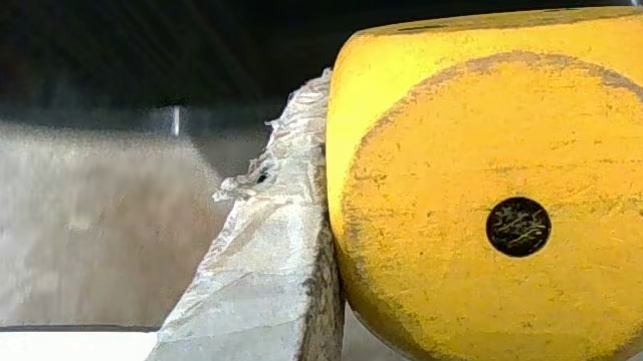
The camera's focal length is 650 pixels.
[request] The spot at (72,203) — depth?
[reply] About 32.1 inches from the camera.
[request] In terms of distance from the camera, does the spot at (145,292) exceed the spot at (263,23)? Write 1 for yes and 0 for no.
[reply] 1
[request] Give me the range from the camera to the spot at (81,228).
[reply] The spot at (81,228) sits about 31.5 inches away.
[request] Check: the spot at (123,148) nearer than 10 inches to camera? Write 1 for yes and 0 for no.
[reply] 0
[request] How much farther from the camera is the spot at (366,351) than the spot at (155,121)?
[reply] 13.7 inches farther.
